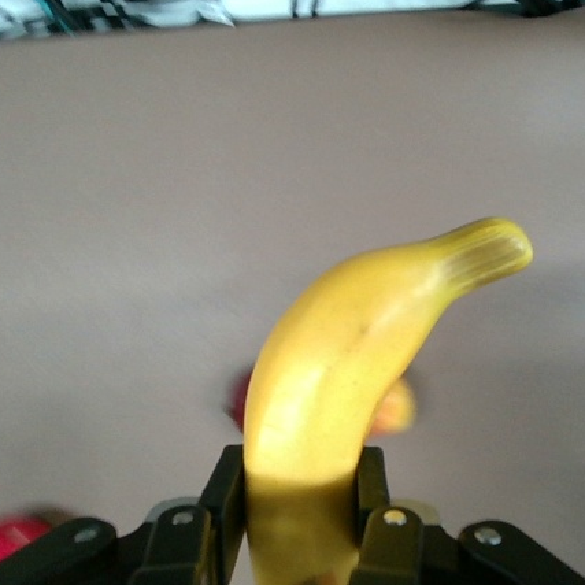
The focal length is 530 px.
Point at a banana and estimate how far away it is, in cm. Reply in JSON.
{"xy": [352, 332], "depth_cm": 14.2}
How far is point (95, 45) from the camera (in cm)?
40.4
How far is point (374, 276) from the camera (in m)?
0.15
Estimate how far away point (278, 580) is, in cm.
14.0
